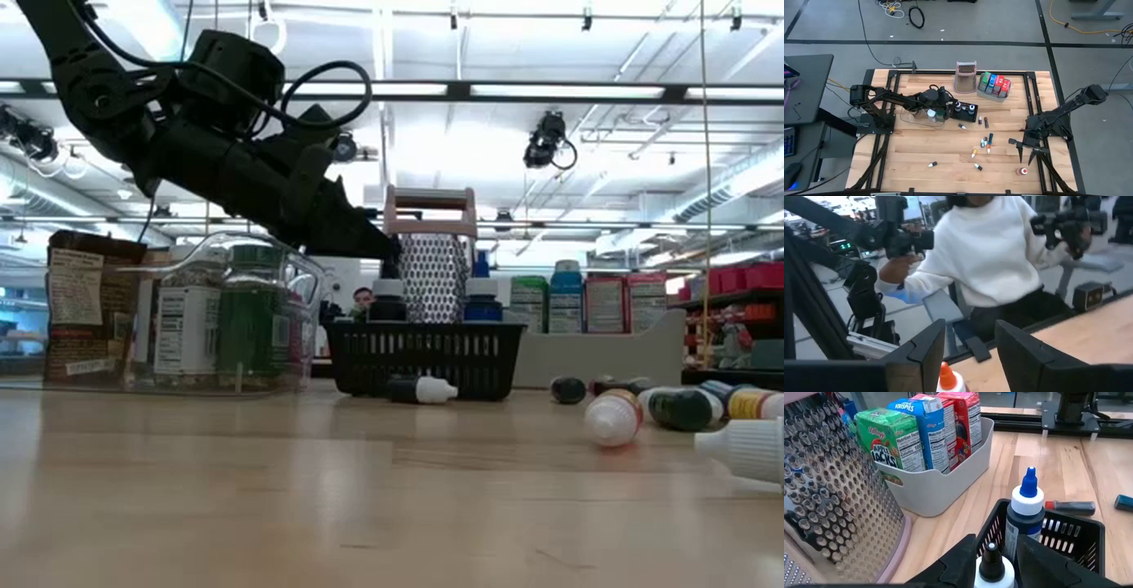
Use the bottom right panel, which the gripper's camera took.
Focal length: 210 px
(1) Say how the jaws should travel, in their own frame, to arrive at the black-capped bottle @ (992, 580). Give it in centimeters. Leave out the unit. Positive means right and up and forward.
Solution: [-0.2, -2.5, 0.3]
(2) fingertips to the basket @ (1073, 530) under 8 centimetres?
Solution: No
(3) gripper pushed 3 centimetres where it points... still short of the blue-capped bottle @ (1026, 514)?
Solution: Yes
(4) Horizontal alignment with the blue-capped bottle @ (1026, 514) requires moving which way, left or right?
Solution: right
